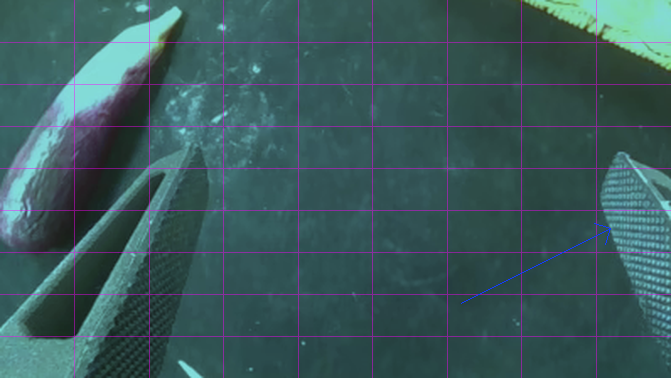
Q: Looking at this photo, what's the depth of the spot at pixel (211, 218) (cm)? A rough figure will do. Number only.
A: 32
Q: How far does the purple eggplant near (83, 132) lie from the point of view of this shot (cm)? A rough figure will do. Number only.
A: 33
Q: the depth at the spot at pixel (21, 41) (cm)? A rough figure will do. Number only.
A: 40
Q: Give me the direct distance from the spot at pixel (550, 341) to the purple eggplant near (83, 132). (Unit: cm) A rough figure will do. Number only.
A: 28
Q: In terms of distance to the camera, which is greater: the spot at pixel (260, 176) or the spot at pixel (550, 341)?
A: spot at pixel (260, 176)
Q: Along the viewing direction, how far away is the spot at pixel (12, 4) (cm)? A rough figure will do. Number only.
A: 41
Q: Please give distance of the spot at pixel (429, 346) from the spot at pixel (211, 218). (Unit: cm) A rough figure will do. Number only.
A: 14
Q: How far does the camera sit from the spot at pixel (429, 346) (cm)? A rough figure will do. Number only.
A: 27
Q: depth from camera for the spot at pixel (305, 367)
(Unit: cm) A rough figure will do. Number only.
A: 29
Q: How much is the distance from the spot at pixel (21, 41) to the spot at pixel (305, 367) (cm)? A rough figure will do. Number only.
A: 31
